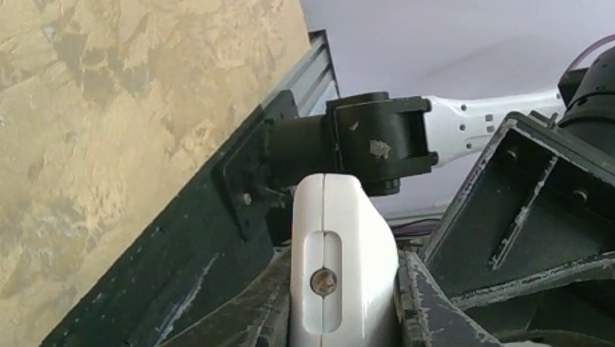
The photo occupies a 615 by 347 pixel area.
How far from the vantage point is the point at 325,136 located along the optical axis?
50.4cm

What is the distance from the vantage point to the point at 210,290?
1.391ft

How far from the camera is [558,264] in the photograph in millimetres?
194

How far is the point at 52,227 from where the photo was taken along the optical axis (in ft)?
0.961

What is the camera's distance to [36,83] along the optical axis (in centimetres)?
29.5

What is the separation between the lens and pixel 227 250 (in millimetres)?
459

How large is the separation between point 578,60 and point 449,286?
64.6cm

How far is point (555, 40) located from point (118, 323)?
63.2cm

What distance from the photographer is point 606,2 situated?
2.234 ft

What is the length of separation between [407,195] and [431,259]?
67.5cm

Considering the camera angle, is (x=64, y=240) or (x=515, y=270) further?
(x=64, y=240)

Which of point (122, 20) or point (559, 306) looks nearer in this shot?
point (559, 306)

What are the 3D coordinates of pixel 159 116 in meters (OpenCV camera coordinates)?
(-0.095, -0.037, 0.392)

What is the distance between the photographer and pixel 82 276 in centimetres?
30.8

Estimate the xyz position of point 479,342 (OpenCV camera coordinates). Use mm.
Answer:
(26, 25, 84)

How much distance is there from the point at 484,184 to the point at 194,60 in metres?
0.294

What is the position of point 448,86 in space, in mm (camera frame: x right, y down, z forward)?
(197, -122, 780)

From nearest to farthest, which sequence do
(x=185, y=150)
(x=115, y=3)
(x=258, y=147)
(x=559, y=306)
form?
(x=559, y=306)
(x=115, y=3)
(x=185, y=150)
(x=258, y=147)

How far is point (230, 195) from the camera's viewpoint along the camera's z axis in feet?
1.512

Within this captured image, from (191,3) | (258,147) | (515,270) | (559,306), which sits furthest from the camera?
(258,147)

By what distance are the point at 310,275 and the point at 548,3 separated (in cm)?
70.1

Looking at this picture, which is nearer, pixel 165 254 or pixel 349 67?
pixel 165 254

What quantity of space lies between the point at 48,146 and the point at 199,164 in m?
0.144
